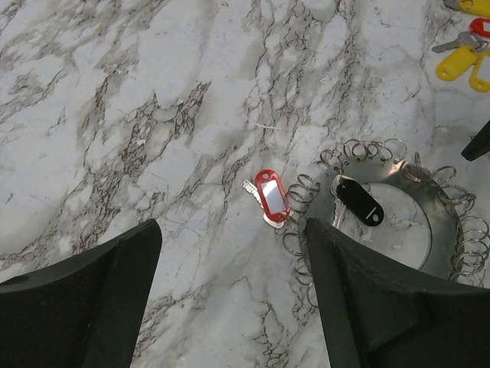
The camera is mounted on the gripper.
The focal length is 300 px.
- Of the black-tagged key located at (351, 193) and the yellow-tagged key located at (463, 57), which is farther away from the fingertips on the gripper?
- the yellow-tagged key
- Is the straight-line separation between the red-tagged key located at (268, 182) and the gripper's fingertips at most 20 cm? (Y/N)
- Y
